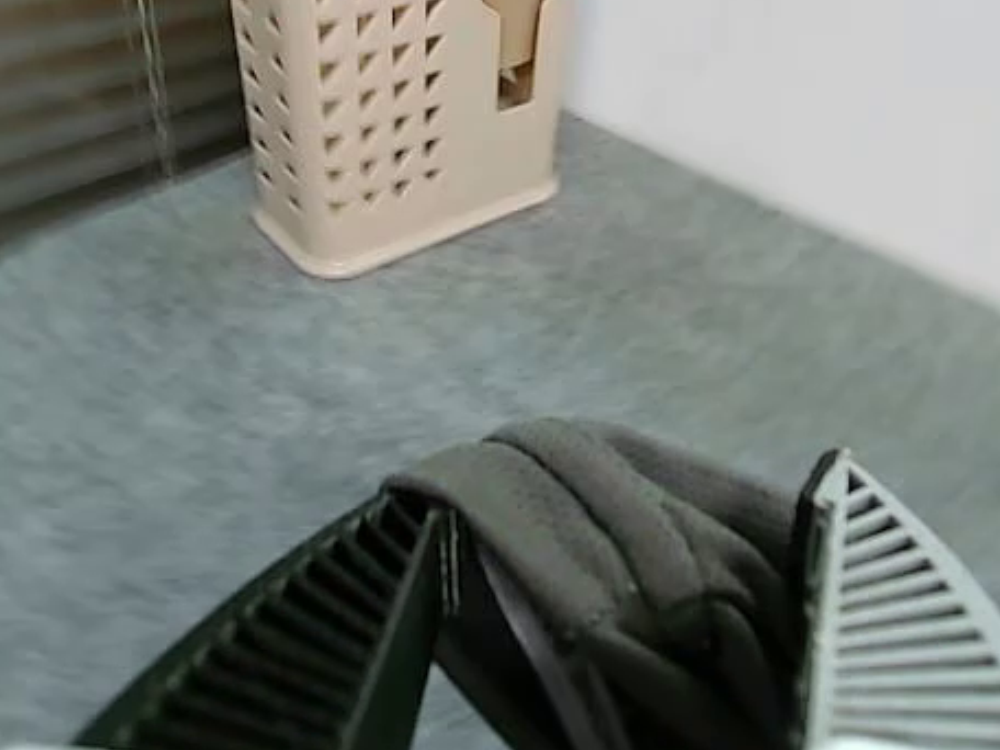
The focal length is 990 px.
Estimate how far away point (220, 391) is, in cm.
37.2
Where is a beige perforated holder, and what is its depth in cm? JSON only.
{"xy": [400, 73], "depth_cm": 39.5}
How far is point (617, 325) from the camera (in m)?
0.426
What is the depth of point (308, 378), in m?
0.382
